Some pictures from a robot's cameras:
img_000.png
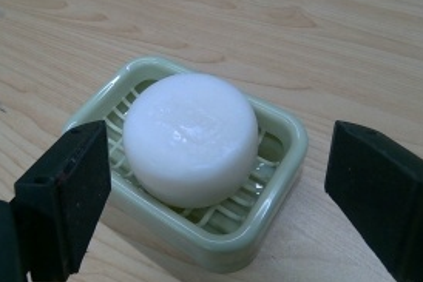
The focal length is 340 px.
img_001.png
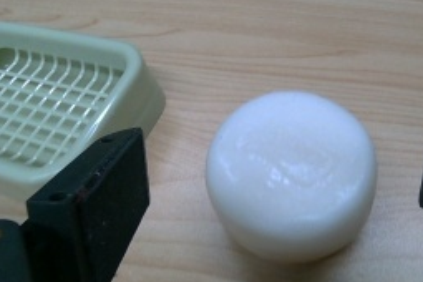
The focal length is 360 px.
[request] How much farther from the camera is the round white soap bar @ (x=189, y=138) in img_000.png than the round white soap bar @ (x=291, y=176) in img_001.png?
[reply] 2.6 centimetres.
